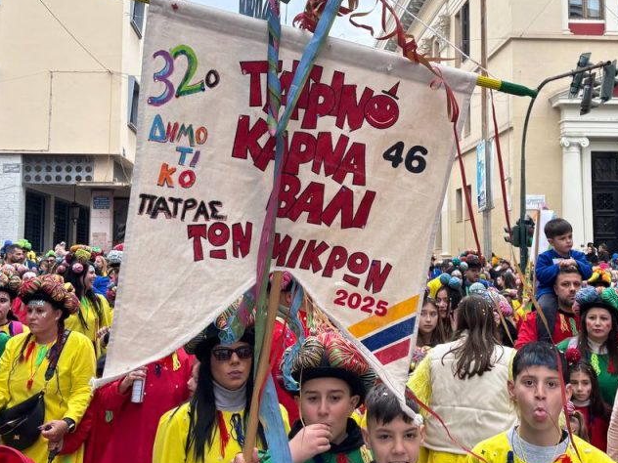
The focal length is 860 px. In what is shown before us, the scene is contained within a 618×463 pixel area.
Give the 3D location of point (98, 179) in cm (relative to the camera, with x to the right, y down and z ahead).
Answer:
(-631, -158, 2618)

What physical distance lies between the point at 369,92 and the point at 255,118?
1.28 ft

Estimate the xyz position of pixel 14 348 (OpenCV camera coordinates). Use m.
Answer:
(-1.84, 0.73, 5.53)

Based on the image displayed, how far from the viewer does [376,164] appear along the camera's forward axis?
9.41 feet

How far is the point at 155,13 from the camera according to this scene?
107 inches

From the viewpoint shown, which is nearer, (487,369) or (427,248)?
(427,248)

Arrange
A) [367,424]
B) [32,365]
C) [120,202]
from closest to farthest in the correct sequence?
[367,424]
[32,365]
[120,202]

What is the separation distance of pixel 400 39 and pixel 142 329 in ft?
4.01

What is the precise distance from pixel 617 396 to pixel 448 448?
1216 millimetres

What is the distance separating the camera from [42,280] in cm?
544

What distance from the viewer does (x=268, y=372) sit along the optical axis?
2.57 metres

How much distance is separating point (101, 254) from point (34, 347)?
11354 millimetres

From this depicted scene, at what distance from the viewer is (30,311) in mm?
5441

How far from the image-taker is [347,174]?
2831mm

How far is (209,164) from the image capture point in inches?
108

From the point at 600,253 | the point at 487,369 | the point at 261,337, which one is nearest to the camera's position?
the point at 261,337

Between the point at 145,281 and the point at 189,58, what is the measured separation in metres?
0.72

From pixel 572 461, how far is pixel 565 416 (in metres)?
0.21

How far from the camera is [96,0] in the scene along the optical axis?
84.5 ft

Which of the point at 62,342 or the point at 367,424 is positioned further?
the point at 62,342

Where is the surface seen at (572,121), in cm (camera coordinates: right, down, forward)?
(871, -363, 2787)

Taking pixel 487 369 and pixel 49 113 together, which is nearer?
pixel 487 369

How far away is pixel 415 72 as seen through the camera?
2.87 meters
